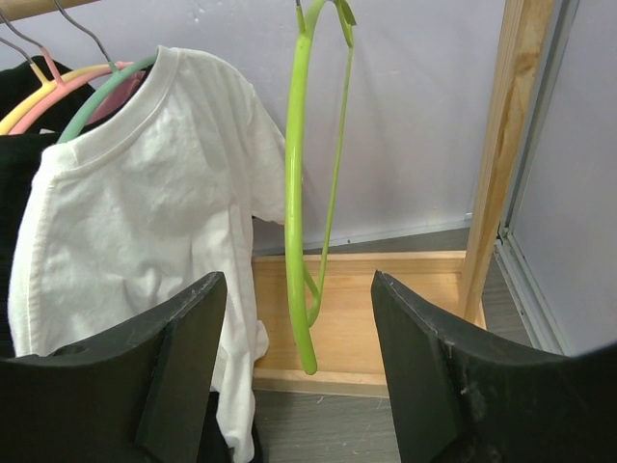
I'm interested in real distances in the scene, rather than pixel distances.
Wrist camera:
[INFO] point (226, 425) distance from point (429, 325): 16.7 in
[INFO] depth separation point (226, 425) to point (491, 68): 4.1 in
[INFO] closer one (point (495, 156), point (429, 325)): point (429, 325)
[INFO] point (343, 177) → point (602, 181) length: 14.9 in
